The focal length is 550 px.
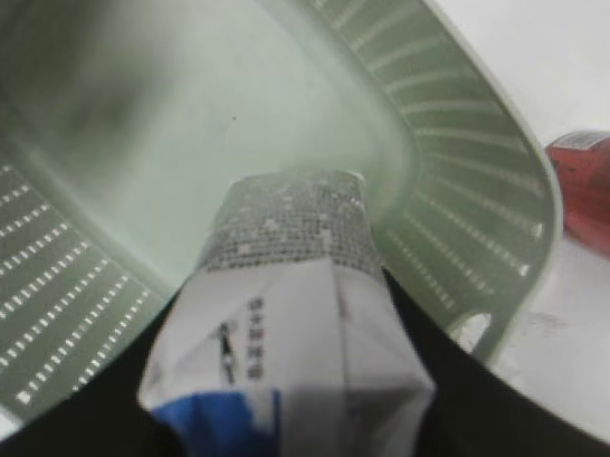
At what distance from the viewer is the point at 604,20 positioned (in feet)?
0.854

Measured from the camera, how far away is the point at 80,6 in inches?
10.32

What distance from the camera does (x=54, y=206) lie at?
28.0 centimetres

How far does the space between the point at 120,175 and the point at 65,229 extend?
0.038 metres

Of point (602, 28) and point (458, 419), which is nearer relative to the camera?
point (458, 419)

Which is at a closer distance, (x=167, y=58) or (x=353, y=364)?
(x=353, y=364)

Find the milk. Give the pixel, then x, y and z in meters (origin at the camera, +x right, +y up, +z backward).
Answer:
[294,323], at (-0.001, -0.013, -0.073)

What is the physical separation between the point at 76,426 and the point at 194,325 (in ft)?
0.060

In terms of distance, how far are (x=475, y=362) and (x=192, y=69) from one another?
8.79 inches

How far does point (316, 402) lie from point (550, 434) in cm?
2.8

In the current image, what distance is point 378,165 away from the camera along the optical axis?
0.907 feet

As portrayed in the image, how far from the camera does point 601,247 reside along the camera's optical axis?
0.775 feet

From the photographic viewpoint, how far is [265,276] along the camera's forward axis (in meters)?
0.083

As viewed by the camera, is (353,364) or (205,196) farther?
(205,196)

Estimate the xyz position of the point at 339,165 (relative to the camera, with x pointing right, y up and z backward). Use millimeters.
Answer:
(17, 32, -277)

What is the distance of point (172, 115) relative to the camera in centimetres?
27.4

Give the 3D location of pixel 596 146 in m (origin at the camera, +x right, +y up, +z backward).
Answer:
(0.127, 0.036, -0.241)

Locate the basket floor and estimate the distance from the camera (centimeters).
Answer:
[160, 144], 27.7 centimeters

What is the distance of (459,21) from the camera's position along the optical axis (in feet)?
0.860
